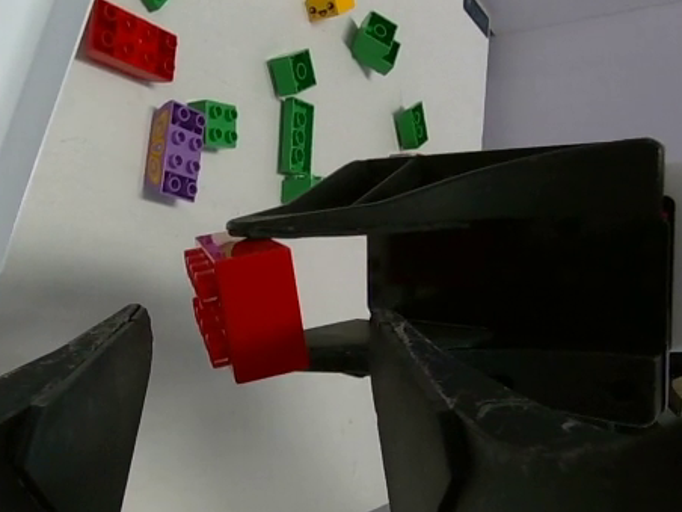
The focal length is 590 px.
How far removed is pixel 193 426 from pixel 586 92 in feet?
2.554

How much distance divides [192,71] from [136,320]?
0.333 m

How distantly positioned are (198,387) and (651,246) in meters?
0.341

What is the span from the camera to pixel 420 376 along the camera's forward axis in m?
0.097

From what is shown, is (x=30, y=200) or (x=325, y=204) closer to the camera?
(x=325, y=204)

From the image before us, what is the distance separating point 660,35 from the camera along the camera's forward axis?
0.883 m

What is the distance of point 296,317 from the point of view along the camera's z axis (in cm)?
15.5

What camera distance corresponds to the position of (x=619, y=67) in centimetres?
90.5

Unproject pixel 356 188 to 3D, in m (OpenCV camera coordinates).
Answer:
(0.005, -0.025, 0.216)

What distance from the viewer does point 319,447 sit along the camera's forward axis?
0.579m

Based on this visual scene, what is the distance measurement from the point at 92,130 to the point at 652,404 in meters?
0.321

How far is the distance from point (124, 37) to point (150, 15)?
47 millimetres

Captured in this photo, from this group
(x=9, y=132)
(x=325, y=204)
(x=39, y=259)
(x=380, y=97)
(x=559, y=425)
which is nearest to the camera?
(x=559, y=425)

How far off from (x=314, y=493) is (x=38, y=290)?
1.179ft

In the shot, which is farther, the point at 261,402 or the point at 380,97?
the point at 380,97

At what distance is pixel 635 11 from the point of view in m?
0.900

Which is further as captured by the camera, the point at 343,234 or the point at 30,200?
the point at 30,200

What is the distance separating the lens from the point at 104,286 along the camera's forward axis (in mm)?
364

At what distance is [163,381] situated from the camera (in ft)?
1.339

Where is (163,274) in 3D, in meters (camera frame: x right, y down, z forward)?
(-0.124, 0.013, 0.404)

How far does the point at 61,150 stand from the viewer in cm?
33.4

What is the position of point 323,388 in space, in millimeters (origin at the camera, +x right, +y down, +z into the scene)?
(-18, 130, 583)

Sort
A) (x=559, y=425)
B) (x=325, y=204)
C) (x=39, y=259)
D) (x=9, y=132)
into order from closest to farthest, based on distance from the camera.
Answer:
(x=559, y=425) → (x=325, y=204) → (x=9, y=132) → (x=39, y=259)
